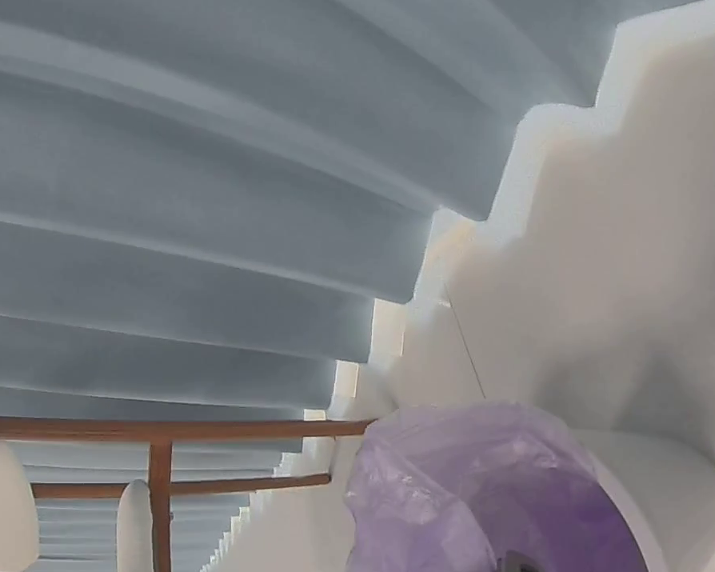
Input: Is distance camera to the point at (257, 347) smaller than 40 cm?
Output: No.
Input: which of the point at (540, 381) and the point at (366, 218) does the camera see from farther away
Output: The point at (366, 218).
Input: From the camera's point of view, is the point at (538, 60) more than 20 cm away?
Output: Yes.
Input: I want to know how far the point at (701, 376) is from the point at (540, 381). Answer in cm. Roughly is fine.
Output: 20 cm.
